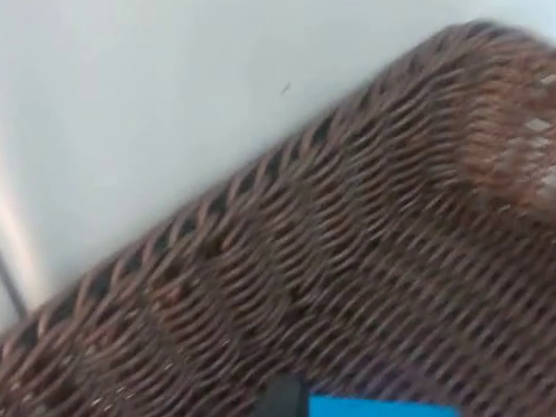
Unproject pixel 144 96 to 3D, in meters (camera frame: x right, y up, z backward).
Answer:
(-0.040, 0.033, -0.217)

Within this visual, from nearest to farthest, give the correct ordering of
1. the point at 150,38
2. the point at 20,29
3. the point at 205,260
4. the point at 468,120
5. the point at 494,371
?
the point at 20,29, the point at 150,38, the point at 205,260, the point at 494,371, the point at 468,120

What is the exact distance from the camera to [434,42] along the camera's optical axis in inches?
11.43

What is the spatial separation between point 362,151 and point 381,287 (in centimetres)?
5.7

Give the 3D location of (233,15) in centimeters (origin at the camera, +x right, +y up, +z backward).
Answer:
(-1.3, 5.8, -21.8)

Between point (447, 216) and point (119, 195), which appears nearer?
point (119, 195)

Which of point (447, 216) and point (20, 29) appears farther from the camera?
point (447, 216)

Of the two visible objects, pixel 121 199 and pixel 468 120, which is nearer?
pixel 121 199

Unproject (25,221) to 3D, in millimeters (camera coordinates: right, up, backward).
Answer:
(-76, -4, -221)

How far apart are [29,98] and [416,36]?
0.527 feet

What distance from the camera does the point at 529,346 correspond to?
0.902 feet

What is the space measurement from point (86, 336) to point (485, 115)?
183mm

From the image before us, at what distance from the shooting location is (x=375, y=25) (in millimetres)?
267

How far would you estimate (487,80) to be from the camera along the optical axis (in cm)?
29.5

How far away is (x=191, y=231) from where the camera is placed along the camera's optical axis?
233 millimetres

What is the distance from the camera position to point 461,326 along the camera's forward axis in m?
0.280

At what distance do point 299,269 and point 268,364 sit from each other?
1.48 inches

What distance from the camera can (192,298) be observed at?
0.786ft

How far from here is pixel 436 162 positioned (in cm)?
30.7

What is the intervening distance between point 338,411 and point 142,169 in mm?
101

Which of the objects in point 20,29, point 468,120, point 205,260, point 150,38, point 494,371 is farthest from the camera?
point 468,120

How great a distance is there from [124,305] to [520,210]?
0.566 feet

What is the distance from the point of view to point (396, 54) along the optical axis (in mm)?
289
